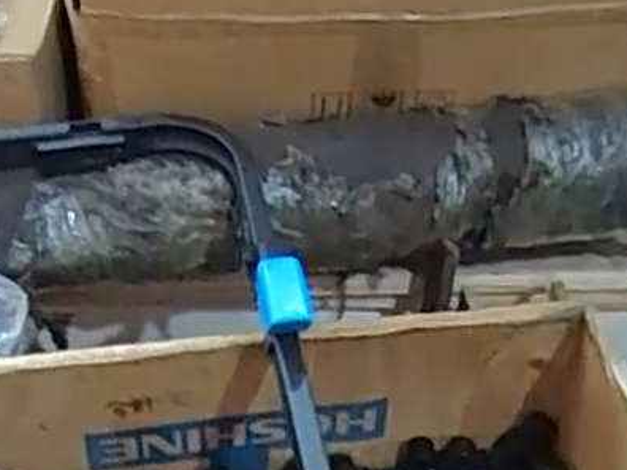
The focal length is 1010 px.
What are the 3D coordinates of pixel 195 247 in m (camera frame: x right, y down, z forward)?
(-0.095, 0.010, 0.808)

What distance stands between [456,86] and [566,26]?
103mm

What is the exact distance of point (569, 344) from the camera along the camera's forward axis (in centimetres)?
74.7

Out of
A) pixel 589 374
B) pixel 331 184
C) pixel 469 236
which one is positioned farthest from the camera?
pixel 469 236

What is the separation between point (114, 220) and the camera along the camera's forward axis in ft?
2.632

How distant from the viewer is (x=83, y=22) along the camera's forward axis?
2.776ft

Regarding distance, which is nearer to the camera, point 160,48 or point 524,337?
point 524,337

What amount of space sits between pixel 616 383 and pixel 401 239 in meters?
0.223

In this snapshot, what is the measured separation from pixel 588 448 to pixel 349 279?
0.352 meters

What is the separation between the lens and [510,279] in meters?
1.043

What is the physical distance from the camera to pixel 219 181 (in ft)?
2.633

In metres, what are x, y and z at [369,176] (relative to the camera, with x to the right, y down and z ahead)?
(0.045, -0.047, 0.819)

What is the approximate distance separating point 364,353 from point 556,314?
0.137 meters

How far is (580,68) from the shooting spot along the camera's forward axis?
34.86 inches

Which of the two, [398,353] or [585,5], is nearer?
[398,353]

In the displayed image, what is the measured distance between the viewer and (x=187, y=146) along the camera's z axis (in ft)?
2.631

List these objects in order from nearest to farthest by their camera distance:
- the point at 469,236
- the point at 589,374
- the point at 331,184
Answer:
the point at 589,374 → the point at 331,184 → the point at 469,236

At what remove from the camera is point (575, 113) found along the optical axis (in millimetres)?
884

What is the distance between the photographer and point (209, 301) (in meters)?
1.023

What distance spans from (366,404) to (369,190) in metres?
0.171

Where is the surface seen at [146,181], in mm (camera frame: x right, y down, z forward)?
(-133, -43, 797)

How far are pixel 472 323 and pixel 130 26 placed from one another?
37.1 cm
